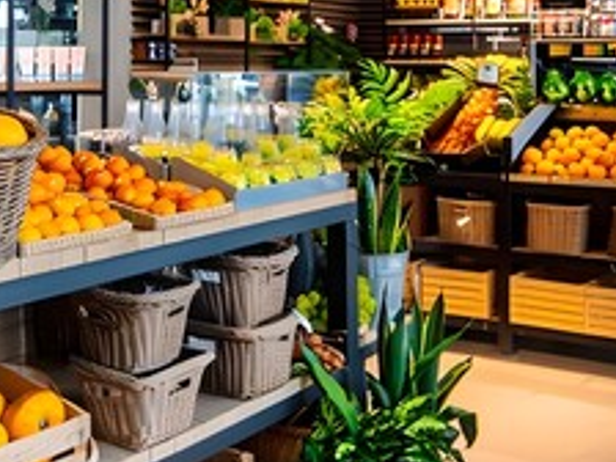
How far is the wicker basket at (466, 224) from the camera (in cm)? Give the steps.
Edge pixels: (438, 221), (495, 221)
Actual span: about 30.1 cm
Apparent span = 495 - 438 = 57 px
Focal length: about 1140 px
Distance = focal length * actual span / apparent span = 1140 * 30.1 / 57 = 602.0 cm
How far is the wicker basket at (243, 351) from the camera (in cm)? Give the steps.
Edge pixels: (188, 333), (298, 333)
Actual span: about 27.8 cm
Apparent span = 298 - 188 = 110 px
Distance = focal length * actual span / apparent span = 1140 * 27.8 / 110 = 288.1 cm
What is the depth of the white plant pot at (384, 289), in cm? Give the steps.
Edge pixels: (374, 253), (377, 326)
Actual span: about 26.4 cm
Apparent span = sqrt((377 - 374)^2 + (326 - 253)^2) = 73 px
Distance = focal length * actual span / apparent span = 1140 * 26.4 / 73 = 412.3 cm
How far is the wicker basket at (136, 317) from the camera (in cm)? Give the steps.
Edge pixels: (73, 301), (192, 301)
Actual span: about 26.6 cm
Apparent span = 192 - 73 = 119 px
Distance = focal length * actual span / apparent span = 1140 * 26.6 / 119 = 254.8 cm
